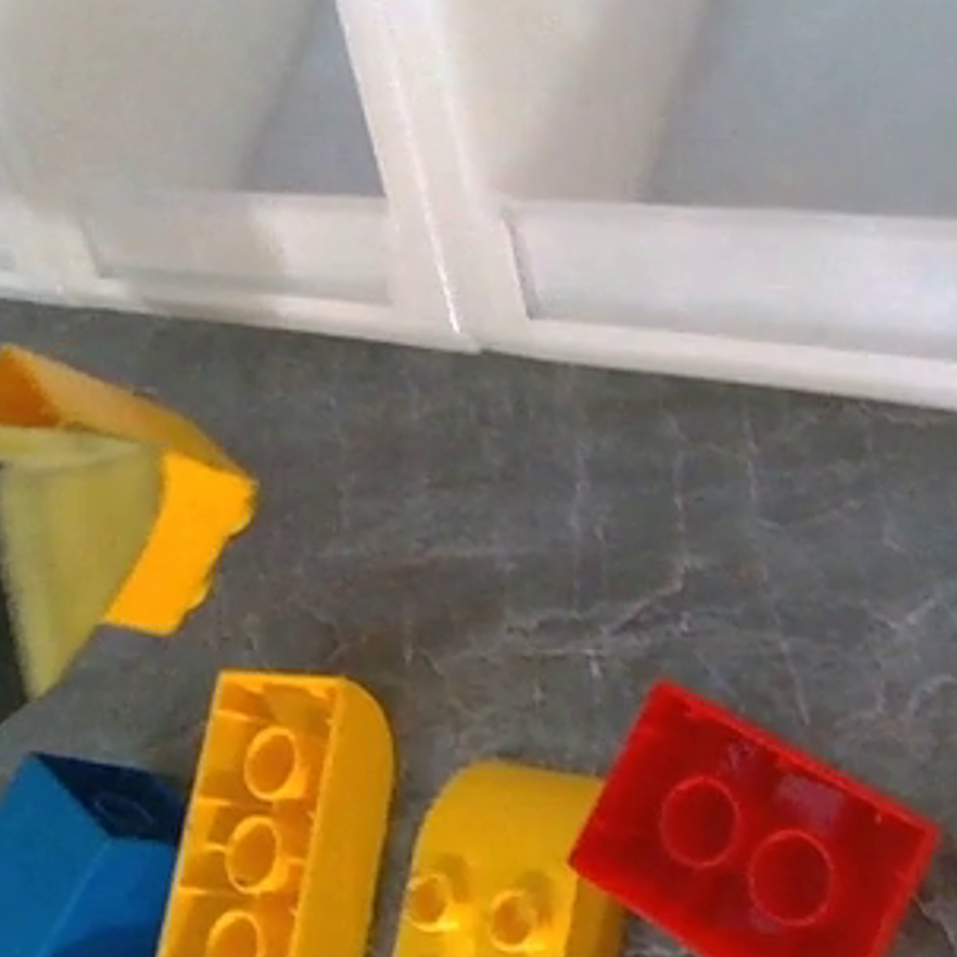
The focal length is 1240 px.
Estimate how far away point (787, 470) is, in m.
0.22
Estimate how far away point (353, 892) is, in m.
0.22
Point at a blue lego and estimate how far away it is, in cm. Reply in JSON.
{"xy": [74, 857], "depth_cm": 22.6}
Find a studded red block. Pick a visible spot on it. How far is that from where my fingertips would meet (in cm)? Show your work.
Where the fingertips would meet: pixel (594, 902), depth: about 9.3 cm
Studded red block: pixel (743, 844), depth: about 17.9 cm
Ahead = object depth - fingertip depth = 17.9 - 9.3 = 8.6 cm
Right of the fingertips: about 2.2 cm
Down from the fingertips: about 2.4 cm
Straight-line distance = sqrt(ahead^2 + right^2 + down^2) = sqrt(8.6^2 + 2.2^2 + 2.4^2) = 9.2 cm
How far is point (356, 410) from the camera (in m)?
0.28
